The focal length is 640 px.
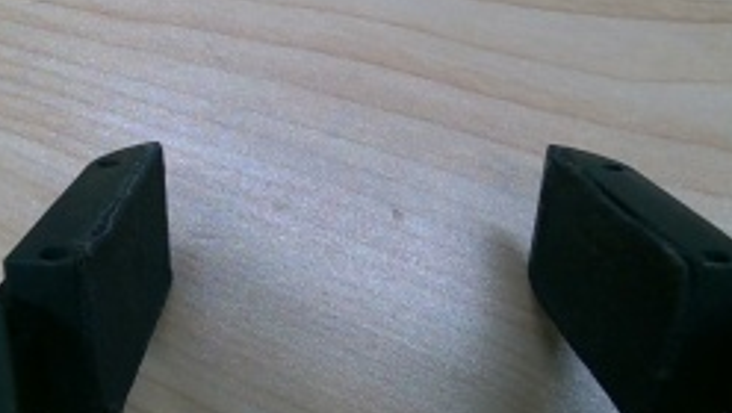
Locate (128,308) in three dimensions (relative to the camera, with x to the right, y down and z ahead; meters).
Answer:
(-0.028, 0.012, 0.073)

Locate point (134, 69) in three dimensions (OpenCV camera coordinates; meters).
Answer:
(-0.046, -0.027, 0.121)

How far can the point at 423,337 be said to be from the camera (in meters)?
0.10

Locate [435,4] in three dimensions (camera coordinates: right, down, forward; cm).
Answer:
(1.4, -4.3, 13.6)

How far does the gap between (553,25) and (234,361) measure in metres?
0.09

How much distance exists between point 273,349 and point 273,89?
0.05 meters

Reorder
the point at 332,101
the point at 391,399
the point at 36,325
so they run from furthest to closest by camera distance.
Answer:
the point at 332,101 > the point at 391,399 > the point at 36,325

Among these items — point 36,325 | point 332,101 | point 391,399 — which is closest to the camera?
point 36,325

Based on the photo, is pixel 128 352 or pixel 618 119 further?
pixel 618 119

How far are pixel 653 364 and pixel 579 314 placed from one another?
0.01 metres

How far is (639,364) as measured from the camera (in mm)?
74

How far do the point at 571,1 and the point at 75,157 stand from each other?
10.6 centimetres

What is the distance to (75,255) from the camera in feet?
0.20

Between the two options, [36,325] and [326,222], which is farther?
[326,222]

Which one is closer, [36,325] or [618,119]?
[36,325]

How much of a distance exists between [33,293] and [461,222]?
7.2 centimetres

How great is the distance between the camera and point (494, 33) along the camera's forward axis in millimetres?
133

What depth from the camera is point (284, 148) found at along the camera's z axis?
0.12 m

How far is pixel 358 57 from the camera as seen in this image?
0.13 metres

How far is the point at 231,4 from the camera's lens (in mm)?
131

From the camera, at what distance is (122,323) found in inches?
2.79

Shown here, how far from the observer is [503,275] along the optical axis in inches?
4.33
